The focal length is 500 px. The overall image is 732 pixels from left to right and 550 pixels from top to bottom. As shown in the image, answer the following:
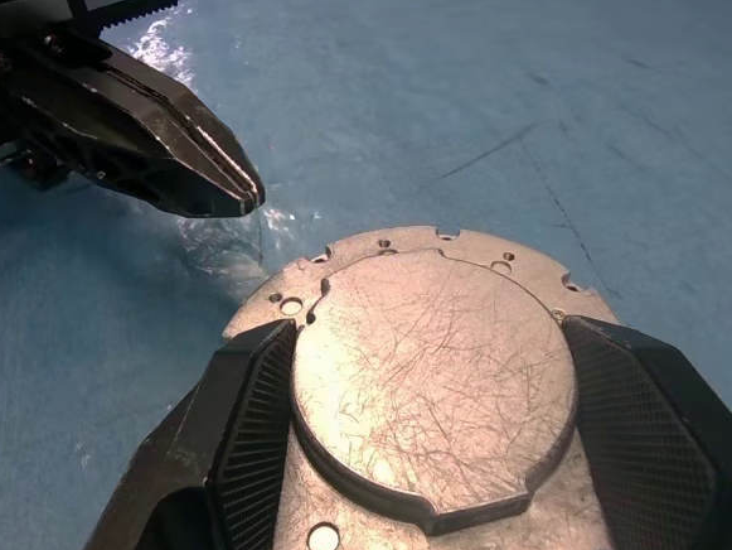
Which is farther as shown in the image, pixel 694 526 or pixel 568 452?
pixel 568 452

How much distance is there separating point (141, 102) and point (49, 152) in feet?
0.141

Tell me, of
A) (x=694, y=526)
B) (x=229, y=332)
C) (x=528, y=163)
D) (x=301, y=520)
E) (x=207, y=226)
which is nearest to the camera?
(x=694, y=526)

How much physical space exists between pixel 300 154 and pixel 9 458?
0.480 ft

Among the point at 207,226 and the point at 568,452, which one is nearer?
the point at 568,452

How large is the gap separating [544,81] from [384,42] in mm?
93

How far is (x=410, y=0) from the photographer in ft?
1.072

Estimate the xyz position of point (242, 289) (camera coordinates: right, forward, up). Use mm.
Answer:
(-41, 165, -5)

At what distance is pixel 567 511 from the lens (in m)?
0.081

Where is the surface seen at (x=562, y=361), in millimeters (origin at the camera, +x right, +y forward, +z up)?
(38, 95, -17)

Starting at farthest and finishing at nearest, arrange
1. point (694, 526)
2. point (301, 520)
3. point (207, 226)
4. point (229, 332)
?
point (207, 226)
point (229, 332)
point (301, 520)
point (694, 526)

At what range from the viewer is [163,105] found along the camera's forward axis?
0.390 feet

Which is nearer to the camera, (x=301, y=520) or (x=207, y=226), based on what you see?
(x=301, y=520)

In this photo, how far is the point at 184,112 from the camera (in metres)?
0.118

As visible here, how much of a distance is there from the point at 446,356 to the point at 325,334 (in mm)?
25

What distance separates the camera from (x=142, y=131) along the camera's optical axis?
114mm

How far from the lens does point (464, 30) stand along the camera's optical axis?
302 millimetres

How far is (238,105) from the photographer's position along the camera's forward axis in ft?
0.781

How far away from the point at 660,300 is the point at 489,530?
12.6 cm

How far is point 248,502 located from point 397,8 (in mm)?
323

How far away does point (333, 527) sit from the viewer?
0.080 metres

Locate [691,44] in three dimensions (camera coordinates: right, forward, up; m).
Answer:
(0.201, 0.303, 0.143)

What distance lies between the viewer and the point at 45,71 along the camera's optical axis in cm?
12.3
